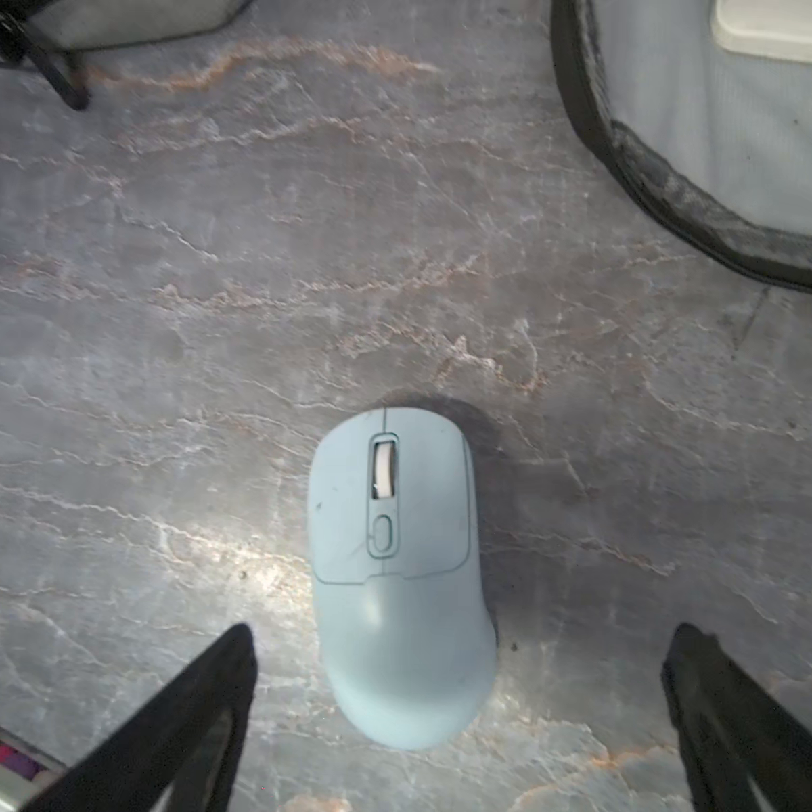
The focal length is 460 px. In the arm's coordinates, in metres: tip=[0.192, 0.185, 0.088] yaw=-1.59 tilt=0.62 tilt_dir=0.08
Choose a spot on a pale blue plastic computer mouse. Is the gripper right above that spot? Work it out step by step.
Pale blue plastic computer mouse: pixel (396, 582)
Spot straight below the gripper: (464, 600)
Offset right in the picture ~ -0.020 m
Offset up in the picture ~ 0.006 m
Picture right, in the arm's axes = (cos(yaw), sin(yaw)) = (cos(-1.59), sin(-1.59)) = (-0.019, -1.000)
Picture up, in the arm's axes = (-sin(yaw), cos(yaw)) = (1.000, -0.019)
Move = offset right * picture right + offset up * picture up = -0.020 * (-0.019, -1.000) + 0.006 * (1.000, -0.019) = (0.006, 0.020) m
Goal = tip + move = (0.192, 0.185) + (0.006, 0.020) = (0.198, 0.205) m
Length of the move = sqrt(0.006**2 + 0.020**2) = 0.021 m
Lined up (within 0.02 m)? 0.021 >= 0.02, so no
